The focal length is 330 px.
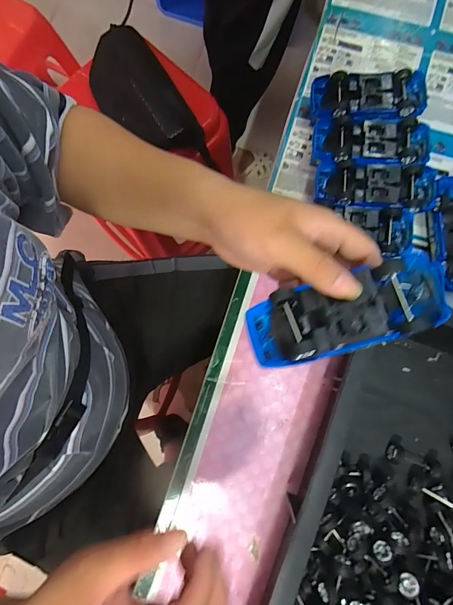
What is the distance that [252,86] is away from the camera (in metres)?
0.856

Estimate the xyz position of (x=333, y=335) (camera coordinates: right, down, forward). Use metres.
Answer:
(0.074, 0.023, 0.226)

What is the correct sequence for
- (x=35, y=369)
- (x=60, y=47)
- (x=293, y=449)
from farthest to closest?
(x=60, y=47)
(x=293, y=449)
(x=35, y=369)

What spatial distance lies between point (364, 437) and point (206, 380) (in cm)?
18.8

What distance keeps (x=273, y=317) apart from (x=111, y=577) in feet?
0.663

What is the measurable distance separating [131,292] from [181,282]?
8.0 cm

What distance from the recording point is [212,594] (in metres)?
0.214

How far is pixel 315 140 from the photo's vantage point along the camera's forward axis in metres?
0.416

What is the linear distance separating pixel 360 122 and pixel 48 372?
0.444 meters

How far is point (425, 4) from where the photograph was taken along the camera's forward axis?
1.567 ft

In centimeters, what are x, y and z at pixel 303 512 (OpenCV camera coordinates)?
(6.6, 18.0, 28.0)

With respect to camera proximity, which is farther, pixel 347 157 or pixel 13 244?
pixel 347 157

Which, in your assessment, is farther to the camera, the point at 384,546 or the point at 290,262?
the point at 384,546

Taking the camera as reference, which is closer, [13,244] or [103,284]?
[13,244]

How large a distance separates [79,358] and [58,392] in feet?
0.161

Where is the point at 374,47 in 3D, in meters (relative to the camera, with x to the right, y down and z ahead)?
(0.209, -0.359, 0.461)

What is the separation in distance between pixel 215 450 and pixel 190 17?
1.601 metres

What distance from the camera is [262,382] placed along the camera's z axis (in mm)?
379

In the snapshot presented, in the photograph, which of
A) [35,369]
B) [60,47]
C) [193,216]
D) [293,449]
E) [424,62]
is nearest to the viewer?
[193,216]

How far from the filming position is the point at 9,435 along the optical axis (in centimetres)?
27.3

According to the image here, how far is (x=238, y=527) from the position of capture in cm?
35.7

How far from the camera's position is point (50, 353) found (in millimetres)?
307

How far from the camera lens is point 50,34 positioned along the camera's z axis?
2.846 ft
